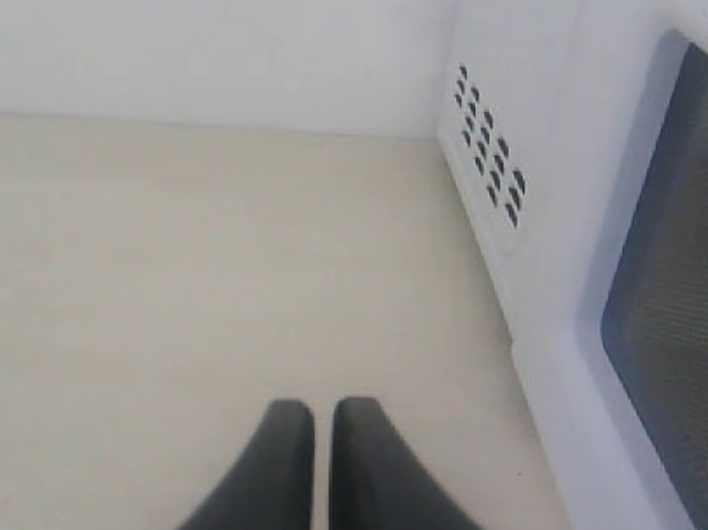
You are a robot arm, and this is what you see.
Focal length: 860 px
**Does the surface at x=90, y=350 appear closer to the camera than the surface at x=140, y=210 in this picture? (yes/no)**
yes

**how far is it the tabletop at x=37, y=319 to the surface at x=581, y=278
(Unit: metres) Roughly is fine. Digits only. Write "missing" for anything that's not in the picture.**
0.27

